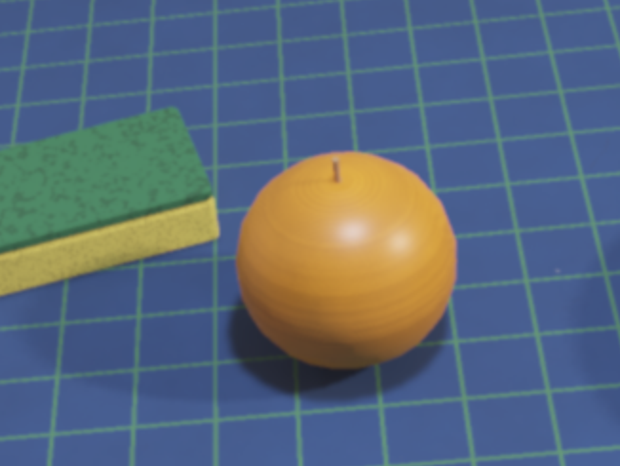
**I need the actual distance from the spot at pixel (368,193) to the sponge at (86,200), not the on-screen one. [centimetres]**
The 3D distance between the spot at pixel (368,193) and the sponge at (86,200) comes to 14.3 cm.

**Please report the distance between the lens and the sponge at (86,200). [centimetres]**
From where the picture was taken, the sponge at (86,200) is about 75.5 cm away.

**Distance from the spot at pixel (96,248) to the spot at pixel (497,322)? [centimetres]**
The Euclidean distance from the spot at pixel (497,322) to the spot at pixel (96,248) measures 16.6 cm.

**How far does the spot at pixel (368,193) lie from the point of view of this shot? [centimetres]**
From the lens, the spot at pixel (368,193) is about 66.7 cm away.

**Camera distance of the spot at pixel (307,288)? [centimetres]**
The z-distance from the camera to the spot at pixel (307,288) is 65.9 cm.

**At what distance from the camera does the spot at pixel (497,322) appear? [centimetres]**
Along the camera's viewing axis, the spot at pixel (497,322) is 71.9 cm out.

